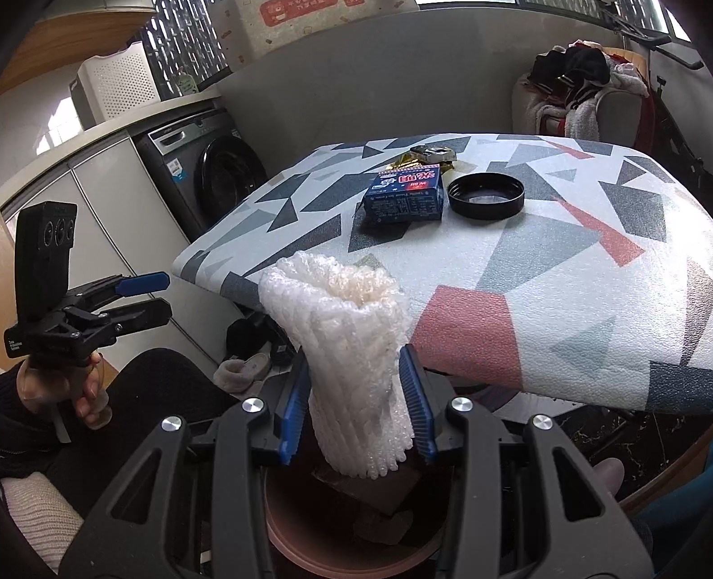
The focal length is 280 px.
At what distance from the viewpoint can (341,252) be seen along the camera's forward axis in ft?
0.98

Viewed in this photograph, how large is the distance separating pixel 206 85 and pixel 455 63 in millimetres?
1263

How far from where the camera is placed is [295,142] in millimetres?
1194

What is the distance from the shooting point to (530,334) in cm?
15.6

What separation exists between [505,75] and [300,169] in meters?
1.10

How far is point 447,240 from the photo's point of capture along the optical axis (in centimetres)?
25.7

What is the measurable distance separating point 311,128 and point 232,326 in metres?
0.96

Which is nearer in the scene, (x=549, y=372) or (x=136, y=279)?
(x=549, y=372)

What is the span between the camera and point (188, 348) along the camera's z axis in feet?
2.50

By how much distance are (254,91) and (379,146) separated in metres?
0.89

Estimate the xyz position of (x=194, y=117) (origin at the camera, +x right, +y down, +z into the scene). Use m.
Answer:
(-0.655, -0.692, 0.812)

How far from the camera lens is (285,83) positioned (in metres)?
0.99

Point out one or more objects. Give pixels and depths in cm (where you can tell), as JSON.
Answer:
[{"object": "white foam net sleeve", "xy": [351, 357]}, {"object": "blue box", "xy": [408, 197], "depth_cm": 28.1}, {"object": "washing machine", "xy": [207, 168], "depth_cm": 85.3}]

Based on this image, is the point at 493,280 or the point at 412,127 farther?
the point at 412,127

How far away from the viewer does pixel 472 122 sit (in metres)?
1.06

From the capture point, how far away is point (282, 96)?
3.392ft

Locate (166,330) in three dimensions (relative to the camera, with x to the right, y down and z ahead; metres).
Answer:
(-0.577, 0.126, 0.689)

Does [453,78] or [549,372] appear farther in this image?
[453,78]
